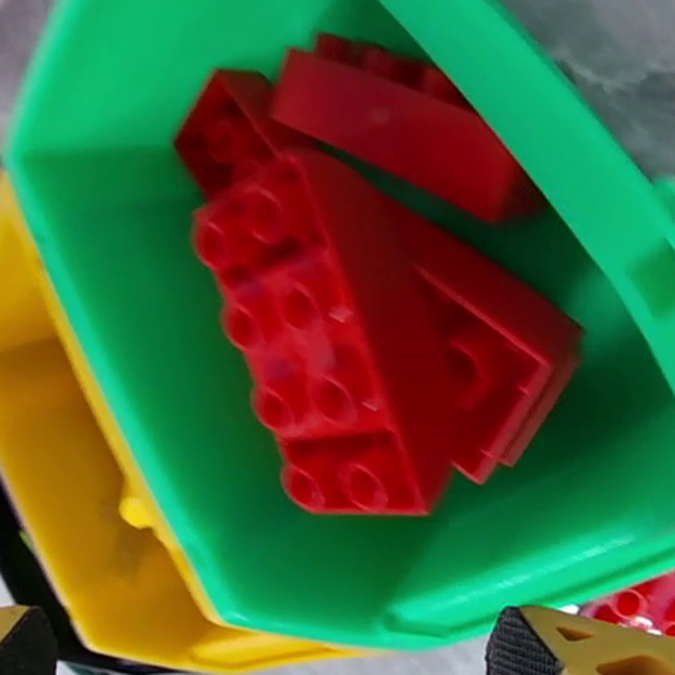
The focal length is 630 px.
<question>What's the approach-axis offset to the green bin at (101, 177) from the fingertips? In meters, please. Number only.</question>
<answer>0.12</answer>
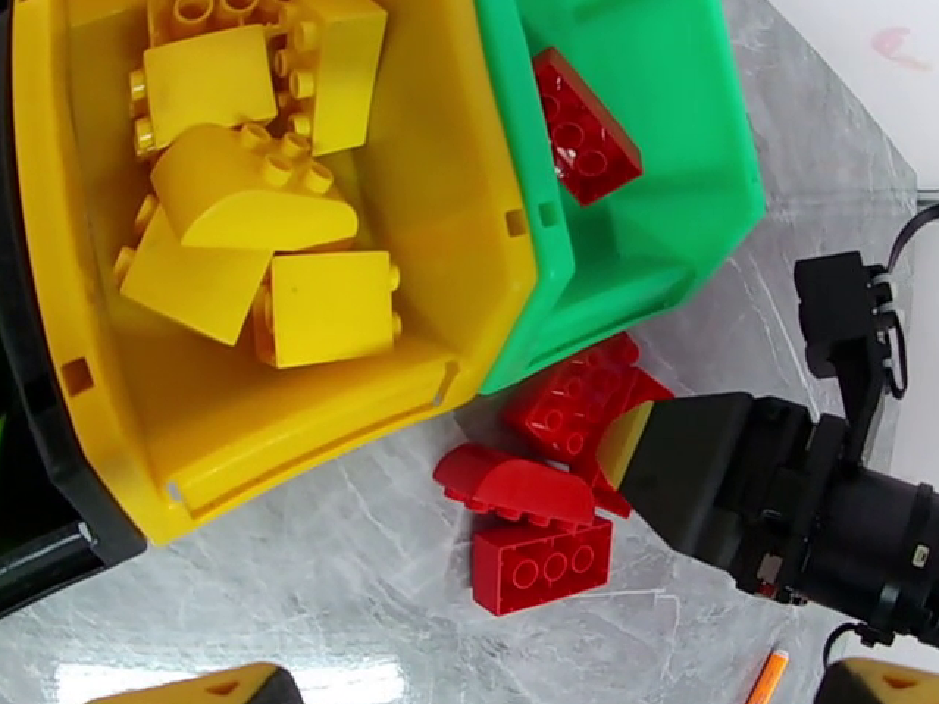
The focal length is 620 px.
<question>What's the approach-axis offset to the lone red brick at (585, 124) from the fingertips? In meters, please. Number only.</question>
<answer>0.19</answer>
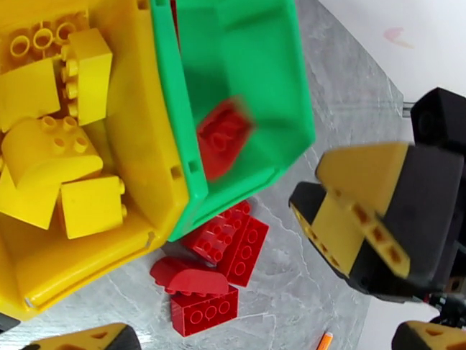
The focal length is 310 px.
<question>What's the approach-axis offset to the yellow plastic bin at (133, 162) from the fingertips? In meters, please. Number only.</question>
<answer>0.10</answer>
